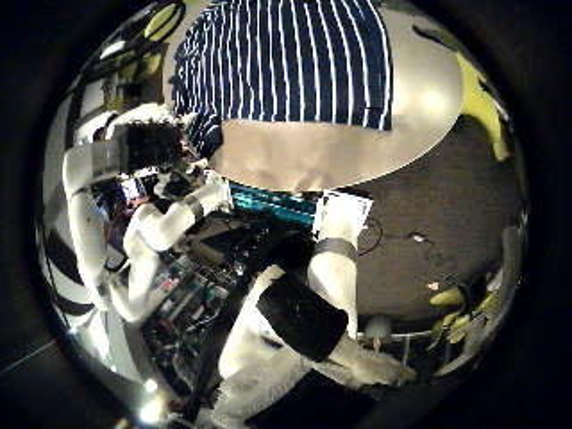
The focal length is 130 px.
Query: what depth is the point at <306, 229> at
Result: approx. 17.4 inches
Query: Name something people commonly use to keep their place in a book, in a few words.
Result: A bookmark
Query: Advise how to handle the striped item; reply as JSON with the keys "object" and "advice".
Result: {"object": "striped cloth", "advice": "Pinch it gently by an edge or corner and lift slowly so it doesn't bunch up or drag."}
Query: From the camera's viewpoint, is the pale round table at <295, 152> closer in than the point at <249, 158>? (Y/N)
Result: Y
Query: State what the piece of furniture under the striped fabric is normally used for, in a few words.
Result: Holding things at working height
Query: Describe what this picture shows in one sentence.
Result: A fisheye view shows white robot arms beside a pale table with a dark blue and white striped cloth on it, with a dark floor and some yellow items around.
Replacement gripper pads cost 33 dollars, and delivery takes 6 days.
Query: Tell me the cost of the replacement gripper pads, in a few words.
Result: 33 dollars
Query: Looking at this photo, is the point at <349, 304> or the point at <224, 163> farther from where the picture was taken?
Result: the point at <224, 163>
